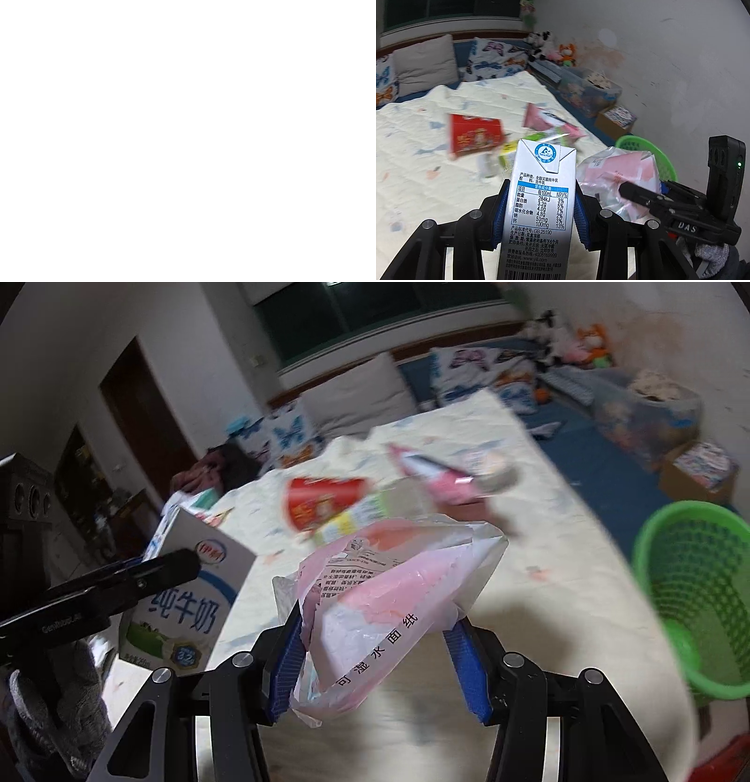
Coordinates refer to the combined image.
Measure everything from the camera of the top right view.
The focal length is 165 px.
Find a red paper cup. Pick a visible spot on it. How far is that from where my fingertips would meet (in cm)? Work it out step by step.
Where the fingertips would meet: at (538, 185), depth ≈ 13.1 cm
Red paper cup: at (475, 136), depth ≈ 29.2 cm
Ahead = object depth - fingertip depth = 29.2 - 13.1 = 16.1 cm
Right of the fingertips ≈ -11.7 cm
Down from the fingertips ≈ -4.6 cm
Distance = √(ahead² + right² + down²) = √(16.1² + (-11.7)² + (-4.6)²) = 20.4 cm
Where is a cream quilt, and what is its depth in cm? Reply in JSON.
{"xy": [406, 173], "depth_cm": 24.9}
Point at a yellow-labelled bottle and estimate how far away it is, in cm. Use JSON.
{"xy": [510, 152], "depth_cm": 25.3}
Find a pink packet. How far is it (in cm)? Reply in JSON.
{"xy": [539, 120], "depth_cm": 32.0}
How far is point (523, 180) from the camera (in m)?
0.099
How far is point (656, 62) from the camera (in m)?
0.794
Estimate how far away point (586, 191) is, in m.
0.193
